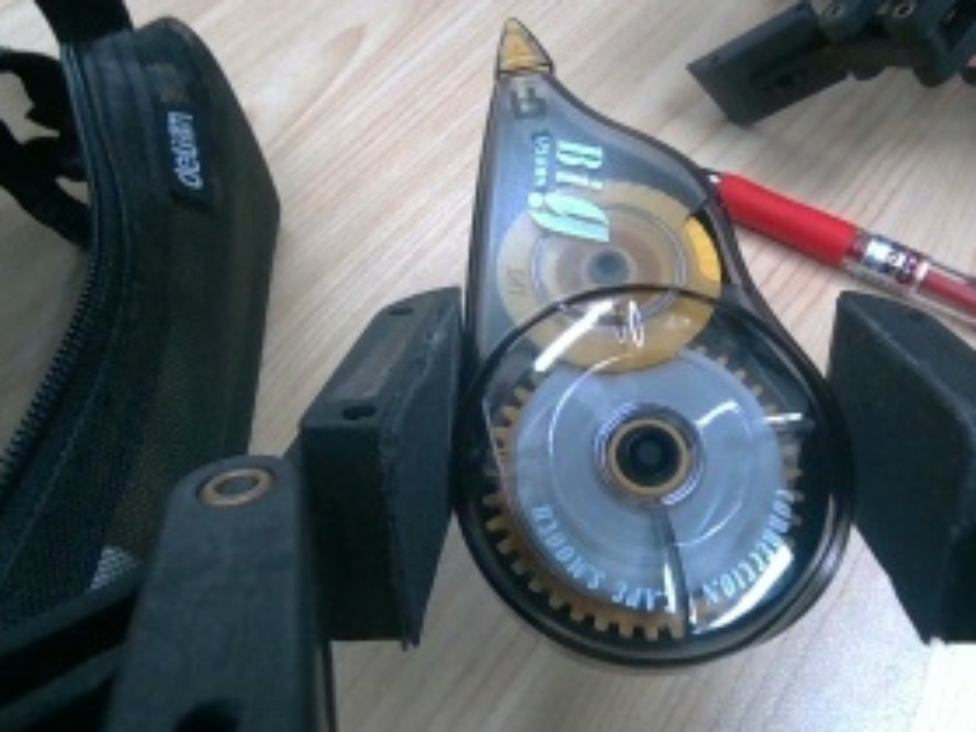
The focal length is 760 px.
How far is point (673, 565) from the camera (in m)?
0.087
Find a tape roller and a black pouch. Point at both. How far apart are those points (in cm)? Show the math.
Tape roller: at (652, 471), depth ≈ 8.9 cm
Black pouch: at (138, 415), depth ≈ 10.0 cm
Difference in the image plane ≈ 6.7 cm
Depth difference = 10.0 - 8.9 = 1.1 cm
Straight-line distance = √(difference in the image plane² + depth difference²) = √(6.7² + 1.1²) = 6.8 cm
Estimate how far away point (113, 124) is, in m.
0.126
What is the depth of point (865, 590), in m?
0.158
